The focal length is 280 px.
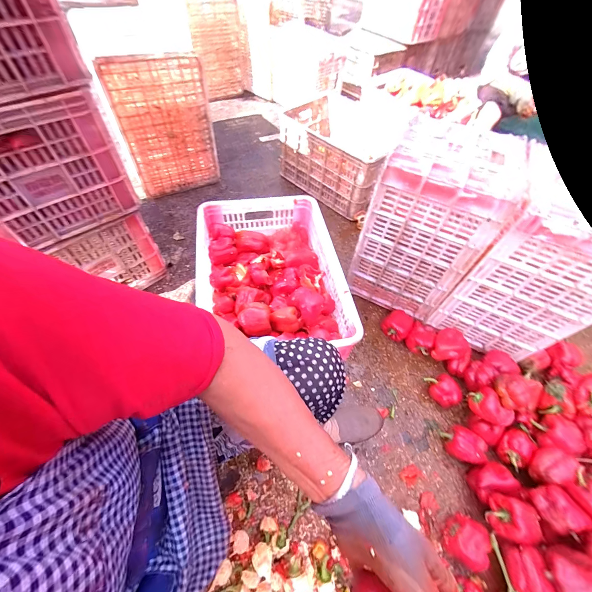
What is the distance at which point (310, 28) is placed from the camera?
1823 millimetres

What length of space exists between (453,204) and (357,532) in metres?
0.64

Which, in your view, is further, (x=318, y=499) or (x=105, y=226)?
(x=105, y=226)

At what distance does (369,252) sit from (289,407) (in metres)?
0.66

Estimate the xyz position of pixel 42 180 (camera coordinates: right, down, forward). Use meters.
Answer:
(-0.564, -0.256, 0.621)

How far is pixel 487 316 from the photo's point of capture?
80.1 centimetres

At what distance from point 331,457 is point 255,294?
0.49 metres

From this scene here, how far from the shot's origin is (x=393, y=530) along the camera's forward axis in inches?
9.39

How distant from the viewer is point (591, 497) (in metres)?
0.58

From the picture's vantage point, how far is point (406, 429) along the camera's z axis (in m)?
0.78

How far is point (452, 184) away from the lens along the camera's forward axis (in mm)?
598

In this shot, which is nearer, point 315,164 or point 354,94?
point 315,164

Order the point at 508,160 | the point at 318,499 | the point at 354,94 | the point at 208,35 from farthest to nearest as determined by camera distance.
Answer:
the point at 354,94, the point at 208,35, the point at 508,160, the point at 318,499

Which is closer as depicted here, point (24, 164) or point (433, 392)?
point (24, 164)

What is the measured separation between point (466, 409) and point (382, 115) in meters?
1.44

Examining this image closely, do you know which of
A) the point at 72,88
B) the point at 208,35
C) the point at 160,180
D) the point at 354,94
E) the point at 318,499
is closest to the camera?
the point at 318,499

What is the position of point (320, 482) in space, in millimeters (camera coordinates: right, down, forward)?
(23, 174, 262)

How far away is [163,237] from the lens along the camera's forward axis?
3.857 feet

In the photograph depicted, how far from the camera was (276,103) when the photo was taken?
2.00m

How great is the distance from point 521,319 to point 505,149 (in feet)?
1.47

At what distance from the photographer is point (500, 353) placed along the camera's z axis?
0.85 m

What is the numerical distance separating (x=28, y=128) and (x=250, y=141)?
4.120 ft

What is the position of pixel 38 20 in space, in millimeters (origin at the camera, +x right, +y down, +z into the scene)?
(-439, -469, 476)
